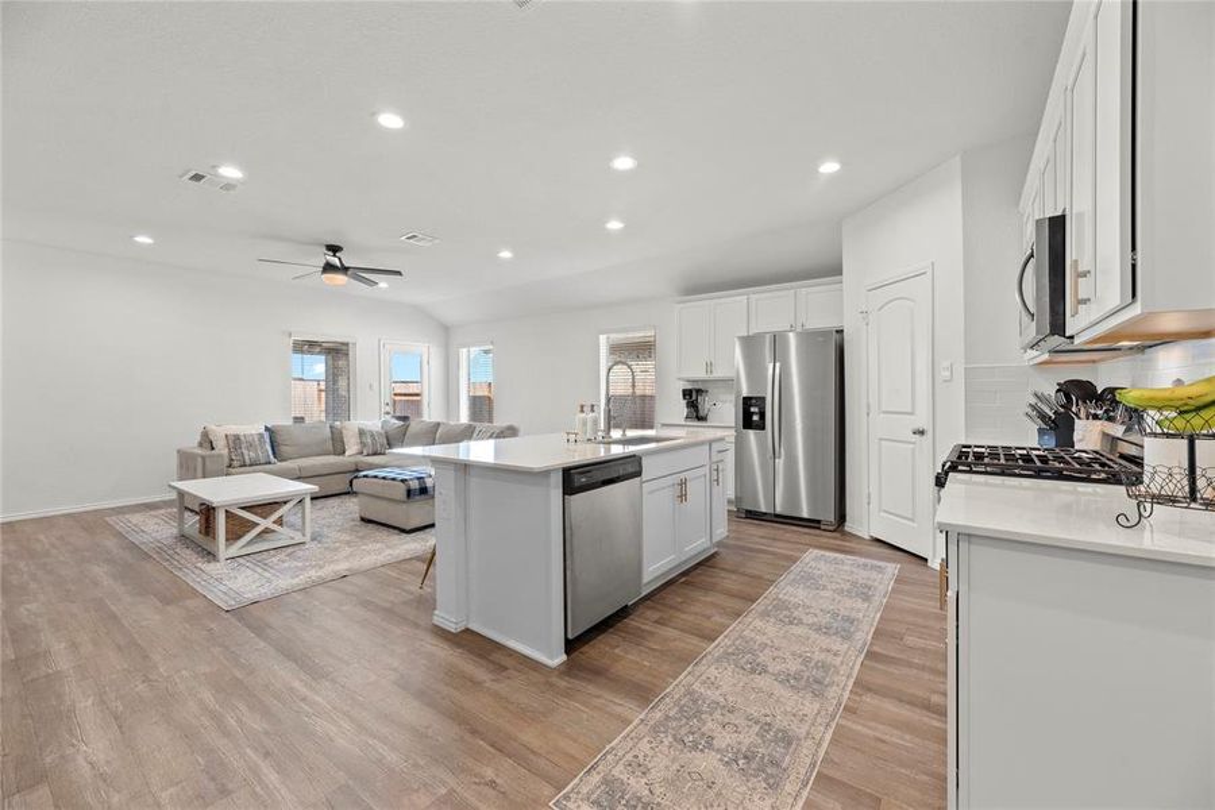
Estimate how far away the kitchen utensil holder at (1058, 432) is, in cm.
251.8
